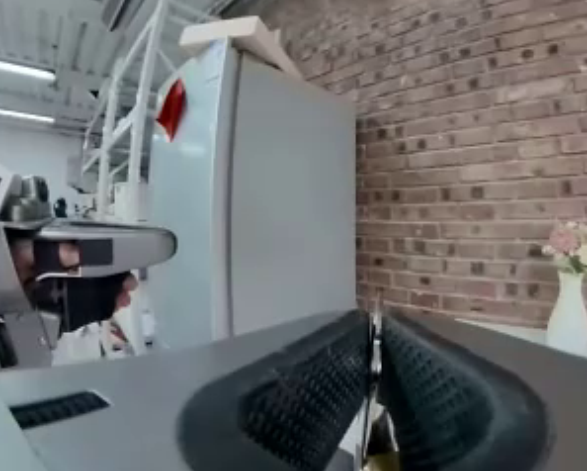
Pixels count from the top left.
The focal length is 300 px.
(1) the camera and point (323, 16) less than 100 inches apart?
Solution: Yes
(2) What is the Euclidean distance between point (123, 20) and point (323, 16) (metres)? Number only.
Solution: 2.126
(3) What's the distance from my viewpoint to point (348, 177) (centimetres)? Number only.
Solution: 105.6
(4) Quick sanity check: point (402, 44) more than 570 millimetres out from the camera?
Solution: Yes
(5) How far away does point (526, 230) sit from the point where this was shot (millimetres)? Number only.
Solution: 712
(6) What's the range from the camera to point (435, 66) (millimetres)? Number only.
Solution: 858
